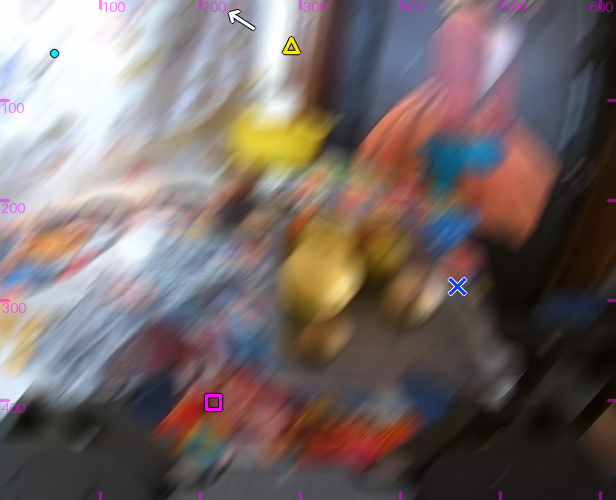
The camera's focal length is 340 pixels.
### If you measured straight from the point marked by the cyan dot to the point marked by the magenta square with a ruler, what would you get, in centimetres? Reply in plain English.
The Euclidean distance from the point marked by the cyan dot to the point marked by the magenta square measures 35.6 centimetres.

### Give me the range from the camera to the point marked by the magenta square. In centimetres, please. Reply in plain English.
Looking through the camera, the point marked by the magenta square is about 17.1 centimetres away.

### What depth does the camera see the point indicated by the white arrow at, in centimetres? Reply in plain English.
The camera is separated from the point indicated by the white arrow by 50.5 centimetres.

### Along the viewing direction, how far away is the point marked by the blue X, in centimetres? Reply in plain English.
The point marked by the blue X lies at roughly 33.3 centimetres from the camera.

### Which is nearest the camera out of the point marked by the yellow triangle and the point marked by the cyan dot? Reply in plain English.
In the depth comparison of the point marked by the yellow triangle and the point marked by the cyan dot, the closer one is the point marked by the cyan dot.

